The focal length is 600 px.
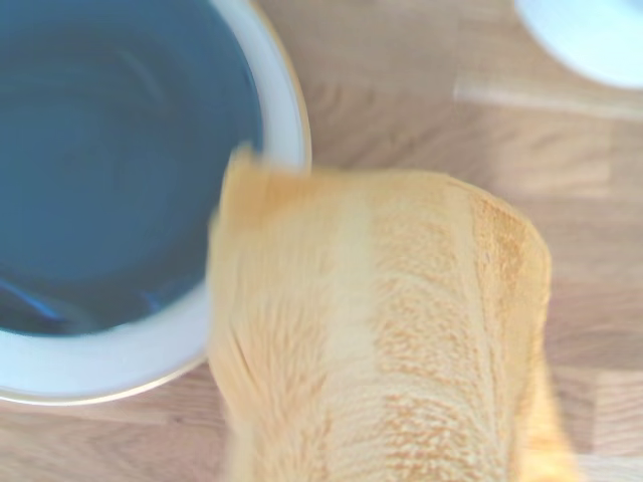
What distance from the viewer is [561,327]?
356 millimetres

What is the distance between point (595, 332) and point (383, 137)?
17.0 cm

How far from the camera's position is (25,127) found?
1.064 ft

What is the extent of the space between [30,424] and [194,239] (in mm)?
132

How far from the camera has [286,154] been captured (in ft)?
1.070

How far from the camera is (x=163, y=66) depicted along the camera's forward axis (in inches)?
13.19

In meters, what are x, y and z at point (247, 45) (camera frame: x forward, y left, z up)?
(0.338, 0.046, 0.111)

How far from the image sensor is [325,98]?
13.62 inches

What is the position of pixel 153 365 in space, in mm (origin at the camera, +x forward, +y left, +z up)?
(317, 93, -63)

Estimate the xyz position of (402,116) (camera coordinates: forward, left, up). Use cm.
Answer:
(35.0, -4.2, 7.4)

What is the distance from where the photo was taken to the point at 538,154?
0.359m

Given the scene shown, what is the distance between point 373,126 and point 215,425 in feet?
0.627

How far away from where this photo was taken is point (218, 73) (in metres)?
0.336

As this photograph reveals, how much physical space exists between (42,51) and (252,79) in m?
0.113

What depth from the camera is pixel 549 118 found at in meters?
0.361

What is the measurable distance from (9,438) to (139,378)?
0.081 metres

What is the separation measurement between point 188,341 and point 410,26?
218 mm

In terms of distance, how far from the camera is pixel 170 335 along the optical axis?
321mm
